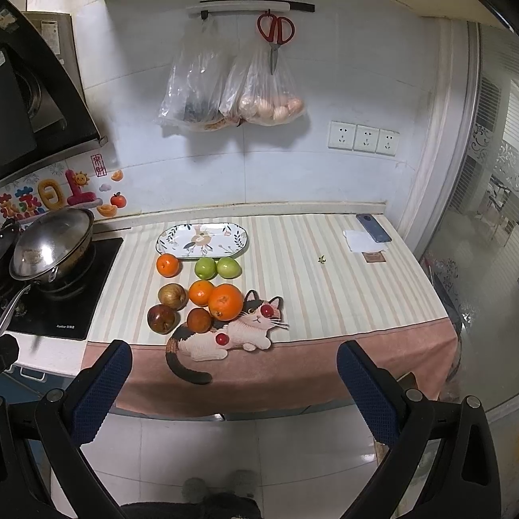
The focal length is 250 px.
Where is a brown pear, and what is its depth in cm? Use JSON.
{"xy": [172, 295], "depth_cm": 53.1}
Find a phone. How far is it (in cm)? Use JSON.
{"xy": [374, 228], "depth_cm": 72.7}
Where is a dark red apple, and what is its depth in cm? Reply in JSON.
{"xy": [161, 318], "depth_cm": 49.3}
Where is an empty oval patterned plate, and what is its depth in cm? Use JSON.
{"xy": [202, 240], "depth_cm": 72.0}
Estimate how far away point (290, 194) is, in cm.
76.1
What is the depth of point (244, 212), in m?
0.795
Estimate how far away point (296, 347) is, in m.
0.483
